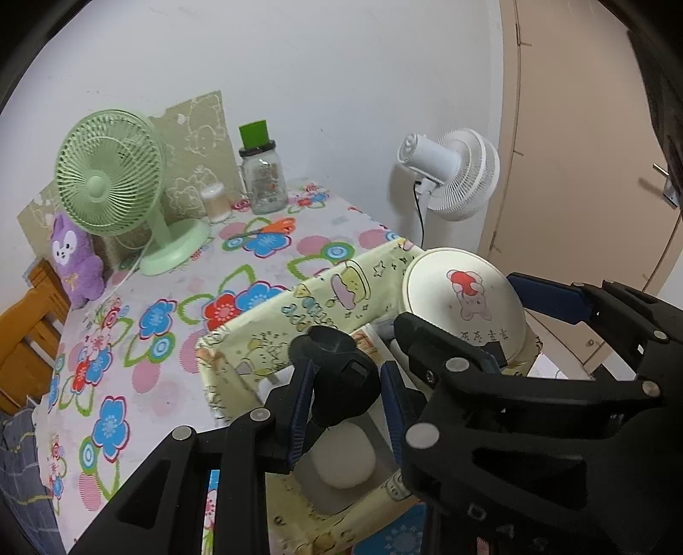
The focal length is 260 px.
viewer distance to the yellow cartoon-print fabric box seen at (273, 329) (centimeters):
19
the yellow cartoon-print fabric box seen at (273, 329) distance from the round cream case seen at (465, 303) (centimeters):
14
camera-to-round cream case seen at (465, 303) distance (centimeters):
12
